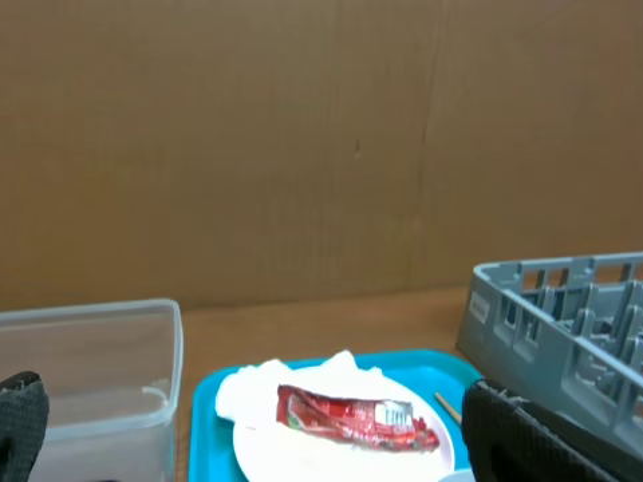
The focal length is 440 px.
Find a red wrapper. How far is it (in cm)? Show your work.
Location: (373, 423)
Opposite edges: (277, 409), (431, 431)
Size in pixels = sqrt((431 - 277)^2 + (431 - 409)^2) = 156 px
True size: about 13.2 cm
Distance from the camera = focal length * true size / size in pixels = 440 * 13.2 / 156 = 37.2 cm
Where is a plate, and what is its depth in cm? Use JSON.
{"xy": [280, 455], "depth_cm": 37.1}
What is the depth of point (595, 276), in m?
0.545
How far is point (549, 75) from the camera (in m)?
0.597
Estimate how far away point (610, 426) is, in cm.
34.2
